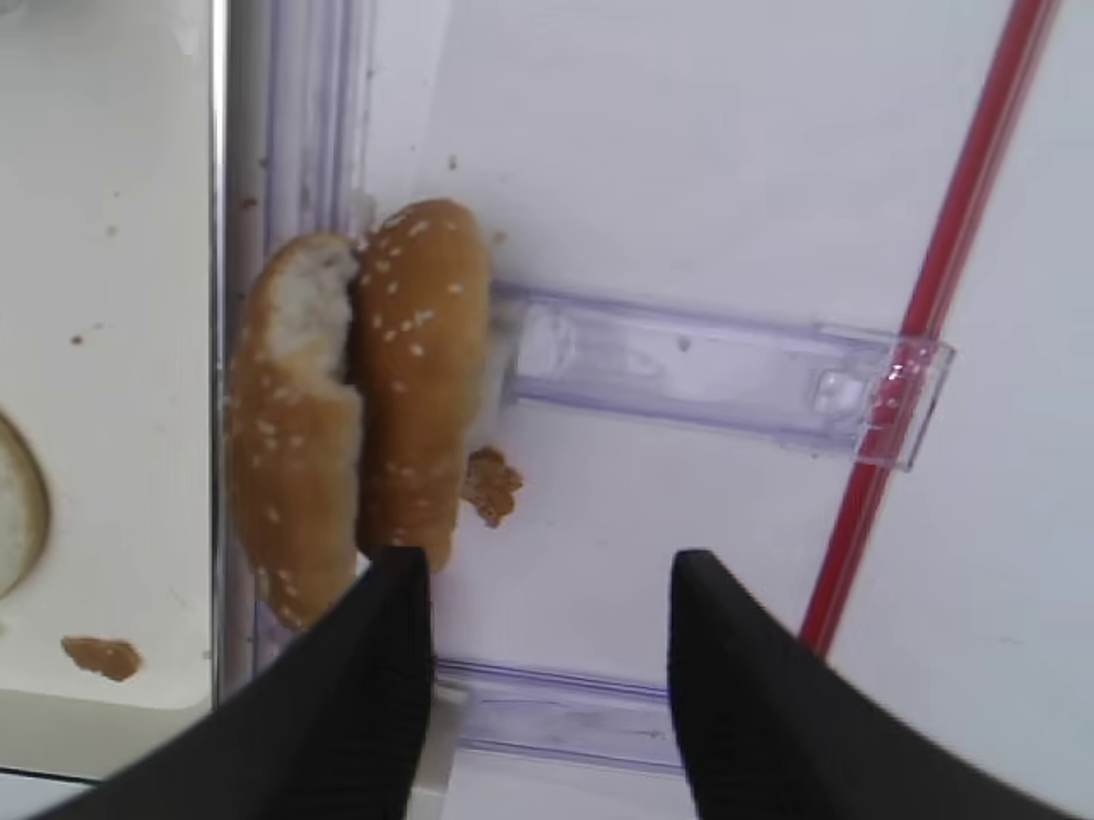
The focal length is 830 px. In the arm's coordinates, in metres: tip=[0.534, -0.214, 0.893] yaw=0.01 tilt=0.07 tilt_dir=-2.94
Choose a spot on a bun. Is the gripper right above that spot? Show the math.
Bun: pixel (423, 286)
Going straight down, the gripper lands at: (580, 333)
Offset right in the image ≈ -0.029 m
Offset up in the image ≈ 0.032 m
Image right, in the arm's axes = (cos(yaw), sin(yaw)) = (cos(0.01), sin(0.01)) = (1.000, 0.010)
Image up, in the arm's axes = (-sin(yaw), cos(yaw)) = (-0.010, 1.000)
Move = offset right · image right + offset up · image up = -0.029 · (1.000, 0.010) + 0.032 · (-0.010, 1.000) = (-0.029, 0.032) m
New position = tip + move = (0.534, -0.214) + (-0.029, 0.032) = (0.505, -0.182) m
Length of the move = √((-0.029)² + 0.032²) = 0.043 m
Lined up (within 0.02 m)? 0.043 ≥ 0.02, so no
